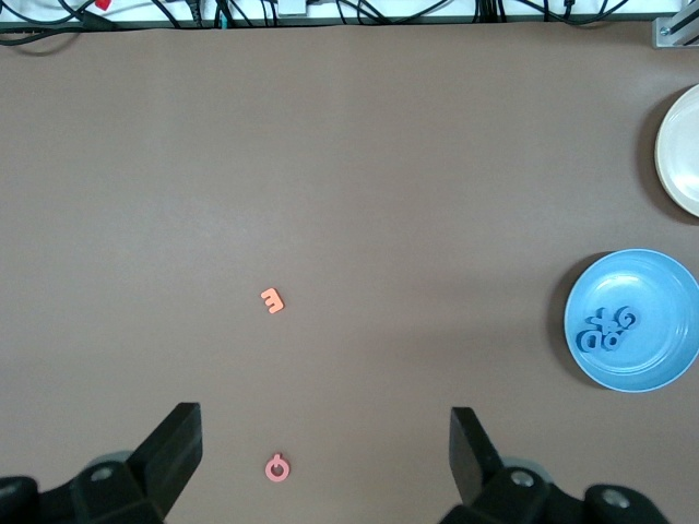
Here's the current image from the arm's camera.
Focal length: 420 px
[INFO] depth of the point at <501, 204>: 59.8 cm.
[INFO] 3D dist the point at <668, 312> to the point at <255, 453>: 62.0 cm.
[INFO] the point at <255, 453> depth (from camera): 59.6 cm.
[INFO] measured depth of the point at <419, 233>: 59.6 cm.
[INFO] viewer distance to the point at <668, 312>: 59.5 cm.
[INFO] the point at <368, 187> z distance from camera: 59.4 cm.
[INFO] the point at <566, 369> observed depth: 60.4 cm.
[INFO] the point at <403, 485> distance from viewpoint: 60.1 cm.
